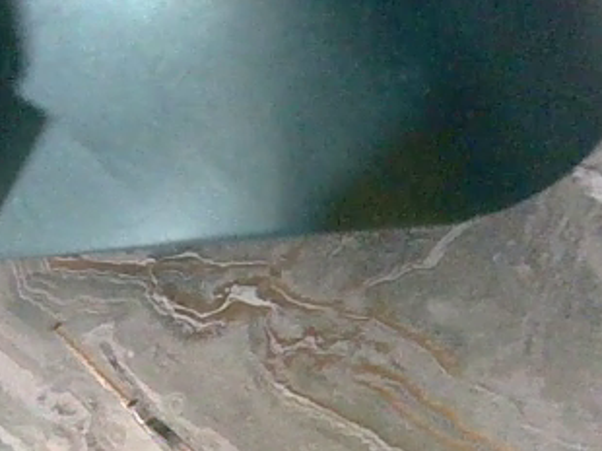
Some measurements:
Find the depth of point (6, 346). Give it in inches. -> I'd estimate 7.2 inches.
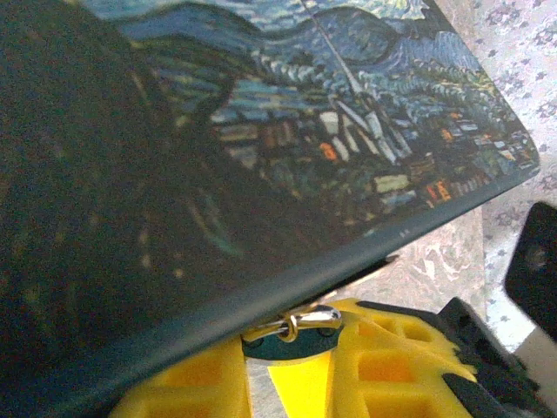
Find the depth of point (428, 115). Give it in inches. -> I'd estimate 4.0 inches.
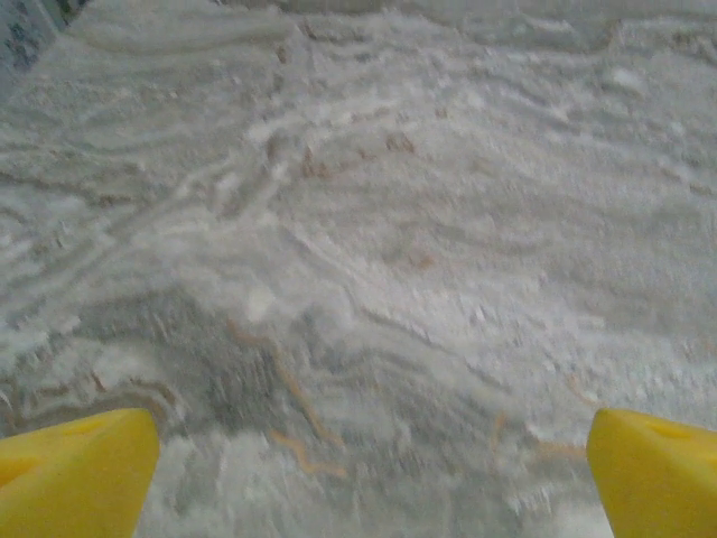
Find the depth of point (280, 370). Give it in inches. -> I'd estimate 6.0 inches.
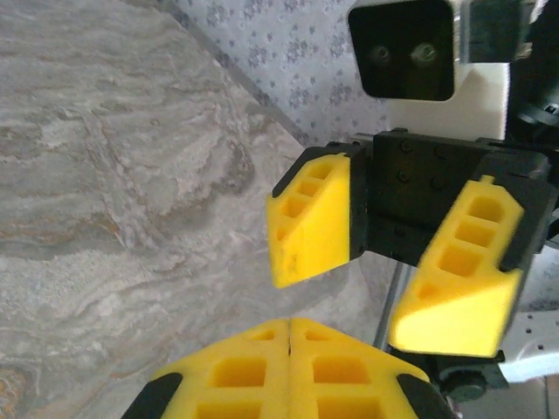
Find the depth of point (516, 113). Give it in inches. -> I'd estimate 7.4 inches.
